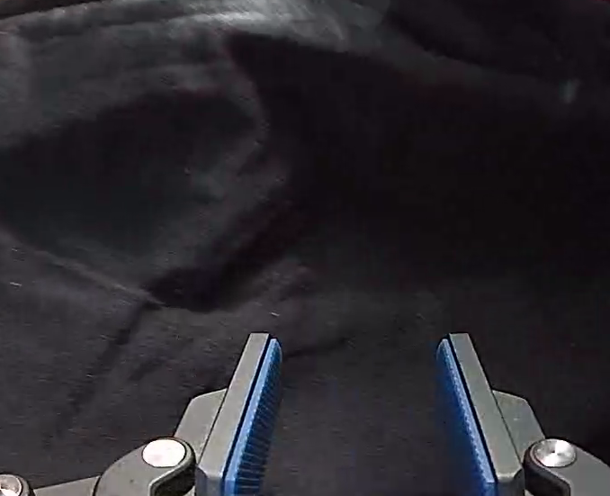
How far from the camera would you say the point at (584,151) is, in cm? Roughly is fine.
22 cm

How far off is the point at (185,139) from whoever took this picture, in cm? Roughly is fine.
18 cm

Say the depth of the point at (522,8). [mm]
231 mm

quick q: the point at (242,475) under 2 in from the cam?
no

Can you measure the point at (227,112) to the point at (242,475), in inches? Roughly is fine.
5 in

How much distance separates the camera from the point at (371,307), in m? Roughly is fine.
0.18 m

